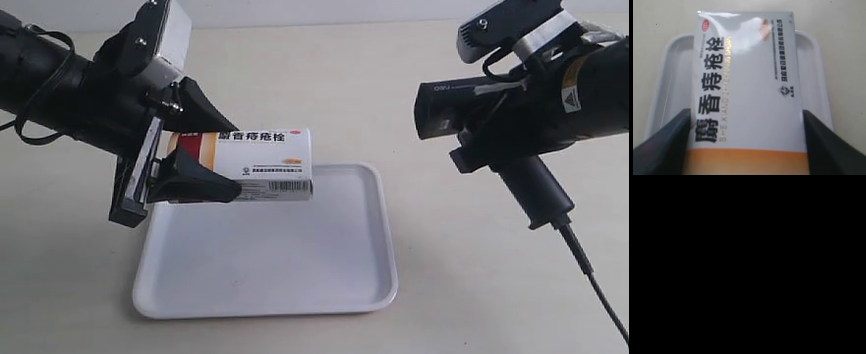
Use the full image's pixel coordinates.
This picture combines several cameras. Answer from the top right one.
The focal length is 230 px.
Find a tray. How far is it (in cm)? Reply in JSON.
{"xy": [672, 75], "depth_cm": 28.4}
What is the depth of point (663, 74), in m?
0.281
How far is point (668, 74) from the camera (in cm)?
28.3
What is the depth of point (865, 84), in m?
0.261
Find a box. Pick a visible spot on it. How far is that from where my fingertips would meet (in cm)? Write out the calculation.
Where the fingertips would meet: at (748, 126), depth ≈ 12.0 cm
Box: at (746, 103), depth ≈ 10.1 cm
Ahead = object depth − fingertip depth = 10.1 − 12.0 = -1.9 cm
Right of the fingertips ≈ -0.1 cm
Down from the fingertips ≈ -1.5 cm
Distance = √(ahead² + right² + down²) = √((-1.9)² + (-0.1)² + (-1.5)²) = 2.4 cm
